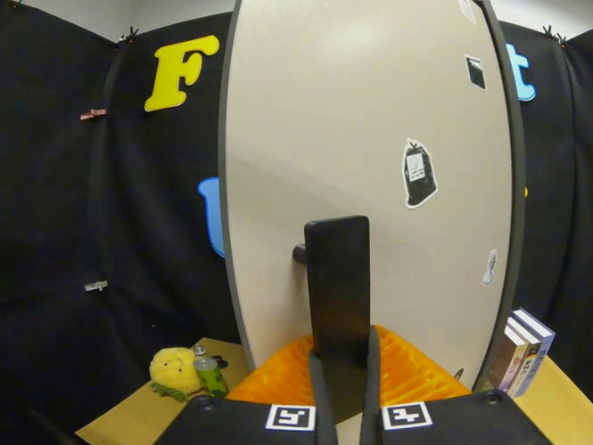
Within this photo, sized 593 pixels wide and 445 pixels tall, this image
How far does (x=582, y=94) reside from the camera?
56.4cm

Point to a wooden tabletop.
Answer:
(570, 412)

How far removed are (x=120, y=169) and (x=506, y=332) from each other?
1196mm

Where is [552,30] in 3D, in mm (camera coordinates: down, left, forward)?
(-925, -1016, 578)

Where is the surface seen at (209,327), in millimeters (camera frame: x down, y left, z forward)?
(401, 304, 894)

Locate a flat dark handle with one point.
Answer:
(337,265)

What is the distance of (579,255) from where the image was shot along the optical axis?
0.68m

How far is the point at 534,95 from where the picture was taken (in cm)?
67.5

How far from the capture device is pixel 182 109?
32.69 inches

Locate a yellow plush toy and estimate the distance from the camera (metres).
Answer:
(173,370), 0.586 metres

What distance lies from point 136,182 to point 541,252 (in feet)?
4.65

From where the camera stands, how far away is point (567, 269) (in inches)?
28.78

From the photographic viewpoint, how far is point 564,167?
2.276 feet

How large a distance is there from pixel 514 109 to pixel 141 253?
1.04 m

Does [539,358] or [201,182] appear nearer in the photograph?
[539,358]

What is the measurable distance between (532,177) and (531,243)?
27.2 cm

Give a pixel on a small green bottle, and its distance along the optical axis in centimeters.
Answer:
(209, 374), 57.0 centimeters

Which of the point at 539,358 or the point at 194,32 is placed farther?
the point at 194,32

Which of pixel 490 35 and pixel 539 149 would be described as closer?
pixel 490 35

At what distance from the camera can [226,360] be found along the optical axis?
78.4cm

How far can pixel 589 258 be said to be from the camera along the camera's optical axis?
623mm
